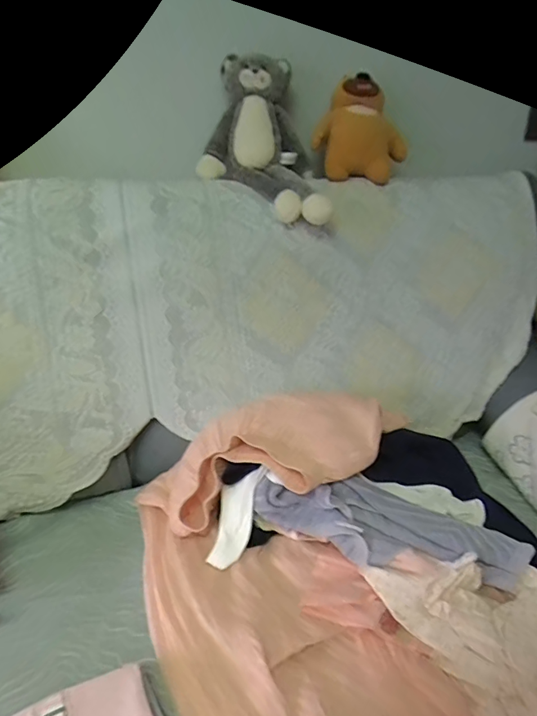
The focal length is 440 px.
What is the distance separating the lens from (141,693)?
482 mm

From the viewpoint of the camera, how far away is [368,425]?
2.332 ft

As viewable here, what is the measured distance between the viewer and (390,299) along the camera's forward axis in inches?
34.75

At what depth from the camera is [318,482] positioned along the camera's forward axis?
2.170ft

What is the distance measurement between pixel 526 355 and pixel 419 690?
749 mm

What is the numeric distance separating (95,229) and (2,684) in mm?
647

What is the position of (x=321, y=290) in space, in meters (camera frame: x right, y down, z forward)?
(0.100, -0.127, 0.834)

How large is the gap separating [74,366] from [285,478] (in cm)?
40.3

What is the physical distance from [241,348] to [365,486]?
0.321 meters

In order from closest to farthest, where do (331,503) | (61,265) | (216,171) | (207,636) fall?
(207,636), (331,503), (61,265), (216,171)

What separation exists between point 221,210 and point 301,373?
0.331m

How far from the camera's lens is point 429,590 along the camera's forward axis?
22.88 inches

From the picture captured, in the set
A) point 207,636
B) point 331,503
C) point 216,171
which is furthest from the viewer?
point 216,171

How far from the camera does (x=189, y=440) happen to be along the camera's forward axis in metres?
0.803

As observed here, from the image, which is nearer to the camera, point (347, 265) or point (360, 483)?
point (360, 483)

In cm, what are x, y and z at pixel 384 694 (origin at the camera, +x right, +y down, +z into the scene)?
(13.2, 38.3, 50.4)

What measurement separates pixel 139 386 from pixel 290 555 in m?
0.375

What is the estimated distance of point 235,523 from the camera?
0.681 m

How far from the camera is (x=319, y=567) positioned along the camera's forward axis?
0.666m

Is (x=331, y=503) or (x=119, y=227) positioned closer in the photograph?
(x=331, y=503)

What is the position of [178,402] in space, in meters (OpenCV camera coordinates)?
(-0.161, 0.080, 0.791)

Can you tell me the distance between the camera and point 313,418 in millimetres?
726

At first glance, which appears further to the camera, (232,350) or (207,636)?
(232,350)
